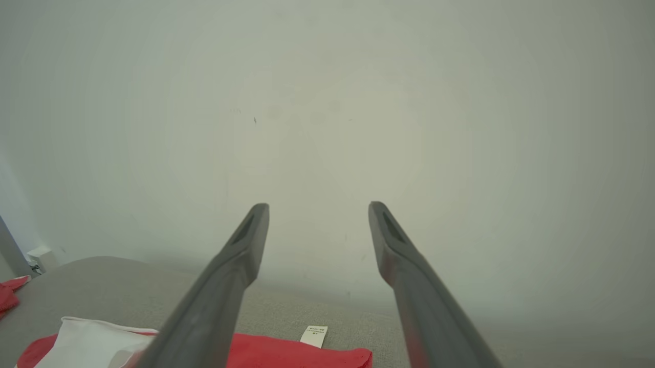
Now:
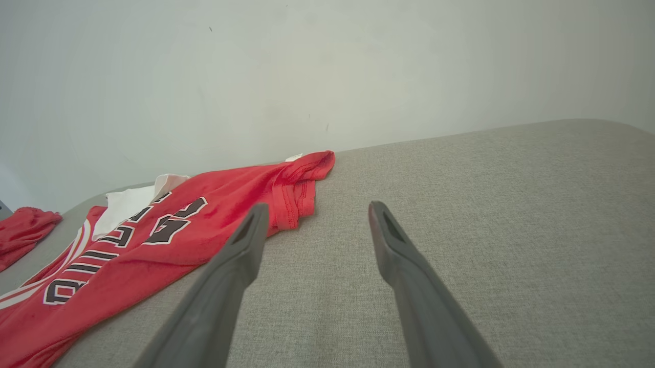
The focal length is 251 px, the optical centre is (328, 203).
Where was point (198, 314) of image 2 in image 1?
on the gripper
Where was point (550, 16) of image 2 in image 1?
out of view
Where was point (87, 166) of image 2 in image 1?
[106, 218]
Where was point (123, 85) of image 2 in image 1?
[159, 154]
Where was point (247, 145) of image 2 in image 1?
[276, 246]
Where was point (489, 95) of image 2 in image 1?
[607, 272]
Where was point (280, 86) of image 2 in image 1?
[329, 197]
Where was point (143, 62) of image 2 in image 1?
[185, 137]
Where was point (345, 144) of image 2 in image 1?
hidden
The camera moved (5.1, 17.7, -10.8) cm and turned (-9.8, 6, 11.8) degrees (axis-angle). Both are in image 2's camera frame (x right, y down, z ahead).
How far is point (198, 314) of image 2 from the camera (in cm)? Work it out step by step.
Match in image 1: it moves with the camera, so can't triangulate
Estimated depth ≈ 6.2 cm
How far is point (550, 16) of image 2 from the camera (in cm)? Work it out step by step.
Match in image 1: out of view, so can't triangulate
Estimated depth ≈ 42.1 cm
